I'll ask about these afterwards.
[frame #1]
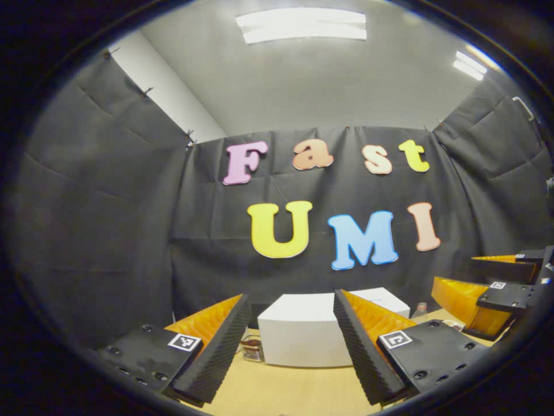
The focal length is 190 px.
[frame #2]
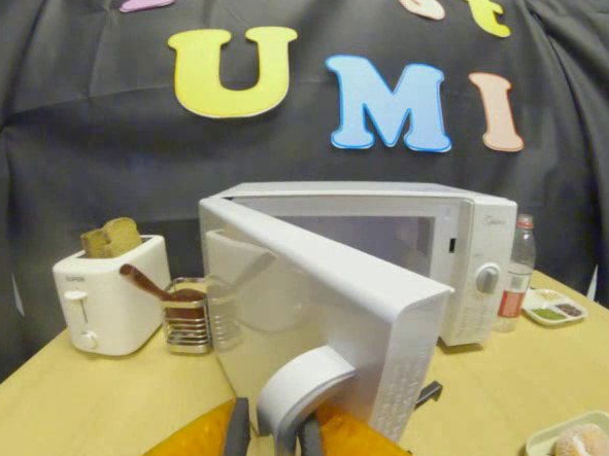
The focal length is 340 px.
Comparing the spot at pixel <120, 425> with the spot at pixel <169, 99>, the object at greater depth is the spot at pixel <169, 99>.
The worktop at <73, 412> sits 291 mm from the camera.
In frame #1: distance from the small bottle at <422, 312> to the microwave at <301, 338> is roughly 390 mm
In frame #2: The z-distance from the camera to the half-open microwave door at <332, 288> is 132 mm.
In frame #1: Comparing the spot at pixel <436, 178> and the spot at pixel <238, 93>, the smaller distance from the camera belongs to the spot at pixel <436, 178>.
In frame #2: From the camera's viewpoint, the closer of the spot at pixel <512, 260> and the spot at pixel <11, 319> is the spot at pixel <512, 260>.
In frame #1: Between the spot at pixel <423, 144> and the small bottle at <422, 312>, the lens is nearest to the small bottle at <422, 312>.
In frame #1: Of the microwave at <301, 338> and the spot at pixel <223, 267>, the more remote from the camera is the spot at pixel <223, 267>.
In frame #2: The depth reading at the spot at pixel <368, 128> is 882 mm.
